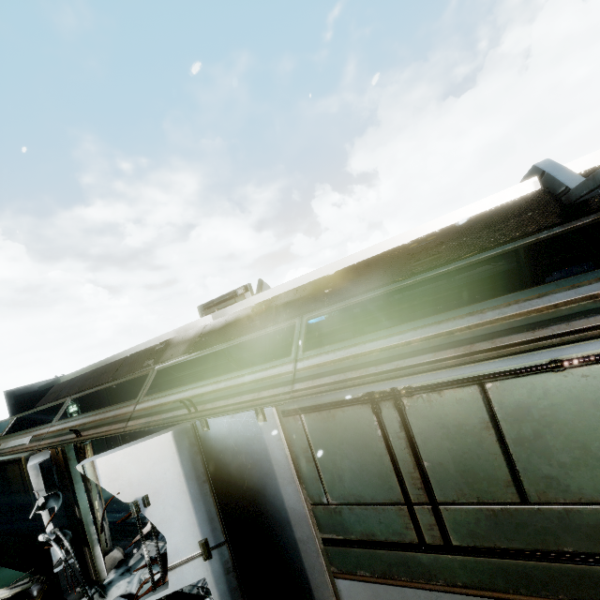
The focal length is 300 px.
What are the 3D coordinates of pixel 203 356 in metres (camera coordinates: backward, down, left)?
(-13.12, 2.48, 4.20)

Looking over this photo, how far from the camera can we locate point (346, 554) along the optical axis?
3.12 metres

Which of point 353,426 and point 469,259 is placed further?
point 469,259

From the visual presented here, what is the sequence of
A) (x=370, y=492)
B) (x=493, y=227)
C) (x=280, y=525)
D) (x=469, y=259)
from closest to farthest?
(x=370, y=492) < (x=469, y=259) < (x=280, y=525) < (x=493, y=227)

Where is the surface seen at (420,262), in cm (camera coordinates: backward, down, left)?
(-475, -60, -191)

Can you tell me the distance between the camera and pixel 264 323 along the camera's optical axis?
6000mm

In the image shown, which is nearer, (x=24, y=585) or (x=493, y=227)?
(x=493, y=227)

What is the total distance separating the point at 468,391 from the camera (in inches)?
97.3

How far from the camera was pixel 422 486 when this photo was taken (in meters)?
2.70

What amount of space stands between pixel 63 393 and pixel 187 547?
9.15m

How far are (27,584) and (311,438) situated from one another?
25.9ft

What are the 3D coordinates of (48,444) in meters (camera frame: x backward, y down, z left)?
(-6.69, 3.23, 5.61)

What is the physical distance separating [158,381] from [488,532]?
15745mm

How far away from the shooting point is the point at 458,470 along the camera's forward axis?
2.55m

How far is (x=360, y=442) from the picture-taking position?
2943 mm

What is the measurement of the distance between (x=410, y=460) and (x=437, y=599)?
1.28 metres

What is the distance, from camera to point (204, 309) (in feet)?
38.2

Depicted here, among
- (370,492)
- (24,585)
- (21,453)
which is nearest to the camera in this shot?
(370,492)

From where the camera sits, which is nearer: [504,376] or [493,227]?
[504,376]

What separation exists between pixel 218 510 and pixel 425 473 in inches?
113

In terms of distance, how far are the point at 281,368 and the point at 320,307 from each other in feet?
5.63

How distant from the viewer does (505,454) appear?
93.9 inches

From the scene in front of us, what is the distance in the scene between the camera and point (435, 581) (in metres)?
2.72
